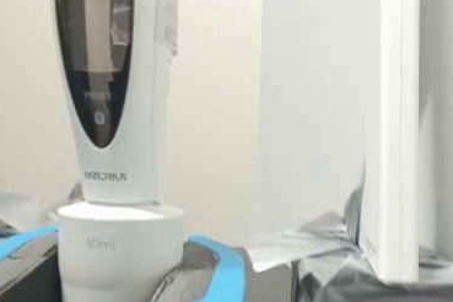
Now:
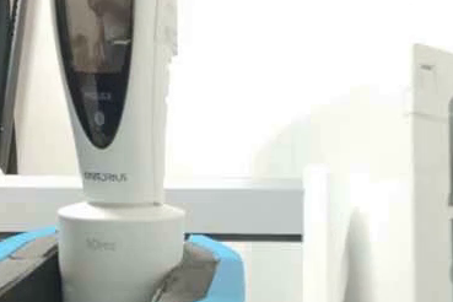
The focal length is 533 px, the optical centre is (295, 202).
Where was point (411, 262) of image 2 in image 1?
out of view
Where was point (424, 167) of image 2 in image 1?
out of view
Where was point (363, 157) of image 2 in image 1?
out of view
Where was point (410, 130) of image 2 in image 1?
out of view
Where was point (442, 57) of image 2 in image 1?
out of view
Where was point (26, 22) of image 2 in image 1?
out of view
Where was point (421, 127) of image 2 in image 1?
out of view
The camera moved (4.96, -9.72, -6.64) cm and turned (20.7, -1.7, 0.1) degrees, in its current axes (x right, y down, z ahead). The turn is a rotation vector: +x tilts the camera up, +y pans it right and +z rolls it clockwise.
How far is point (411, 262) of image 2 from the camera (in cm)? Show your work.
Match in image 1: out of view, so can't triangulate
Estimated depth: about 36.9 cm
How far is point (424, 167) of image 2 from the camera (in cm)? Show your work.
Match in image 1: out of view, so can't triangulate
Estimated depth: about 38.4 cm
